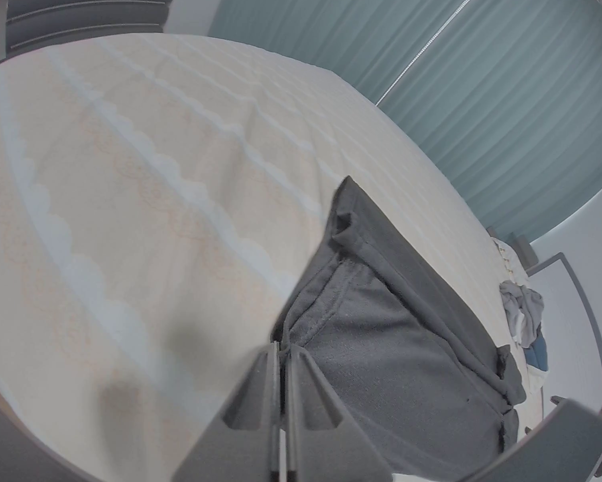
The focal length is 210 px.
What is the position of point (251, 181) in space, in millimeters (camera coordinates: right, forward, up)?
(-37, 152, 45)

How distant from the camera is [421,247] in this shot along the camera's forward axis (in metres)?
0.271

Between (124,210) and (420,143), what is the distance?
1701 mm

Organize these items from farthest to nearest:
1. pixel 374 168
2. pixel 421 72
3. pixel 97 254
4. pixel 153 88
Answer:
1. pixel 421 72
2. pixel 374 168
3. pixel 153 88
4. pixel 97 254

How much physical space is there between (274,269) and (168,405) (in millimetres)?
90

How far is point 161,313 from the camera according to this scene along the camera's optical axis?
7.7 centimetres

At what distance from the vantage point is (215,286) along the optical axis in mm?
99

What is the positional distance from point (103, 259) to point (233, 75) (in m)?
0.329

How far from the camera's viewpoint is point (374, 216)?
0.694 feet

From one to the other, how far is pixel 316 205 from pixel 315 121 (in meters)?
0.192

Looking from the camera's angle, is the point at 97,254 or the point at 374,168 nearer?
the point at 97,254

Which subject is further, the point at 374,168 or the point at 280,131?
the point at 374,168

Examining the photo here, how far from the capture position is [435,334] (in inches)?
7.45

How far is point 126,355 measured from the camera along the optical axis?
0.061 metres

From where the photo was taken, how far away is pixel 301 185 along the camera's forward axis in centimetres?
18.4

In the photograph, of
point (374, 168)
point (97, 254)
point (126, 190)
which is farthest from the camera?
point (374, 168)

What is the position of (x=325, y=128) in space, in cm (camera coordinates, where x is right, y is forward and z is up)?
(4.2, 30.7, 17.8)

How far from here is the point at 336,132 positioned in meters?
0.322

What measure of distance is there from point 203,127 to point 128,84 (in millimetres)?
103

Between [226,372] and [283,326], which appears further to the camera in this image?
[283,326]

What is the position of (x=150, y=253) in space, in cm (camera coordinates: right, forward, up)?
(-7.3, 8.6, -0.6)

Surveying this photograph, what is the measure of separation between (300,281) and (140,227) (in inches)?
3.85

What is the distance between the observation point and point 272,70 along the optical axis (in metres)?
0.377
